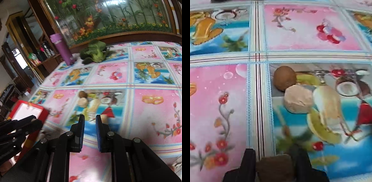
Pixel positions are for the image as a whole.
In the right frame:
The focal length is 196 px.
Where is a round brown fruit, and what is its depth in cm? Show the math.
Pixel: (284, 77)
Edge pixels: (273, 85), (294, 70)
Span in pixels = √((294 − 273)² + (85 − 70)²) = 26 px
Physical span ≈ 2.3 cm
Distance = focal length × physical span / span in pixels = 196 × 2.3 / 26 = 17.3 cm
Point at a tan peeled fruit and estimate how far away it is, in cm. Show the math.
Pixel: (297, 99)
Edge pixels: (283, 98), (312, 98)
Span in pixels = 312 − 283 = 29 px
Physical span ≈ 2.4 cm
Distance = focal length × physical span / span in pixels = 196 × 2.4 / 29 = 16.2 cm
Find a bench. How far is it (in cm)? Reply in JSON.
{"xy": [200, 100], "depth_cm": 17.4}
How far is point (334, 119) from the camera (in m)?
0.168
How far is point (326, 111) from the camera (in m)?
0.173
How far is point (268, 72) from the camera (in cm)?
19.7
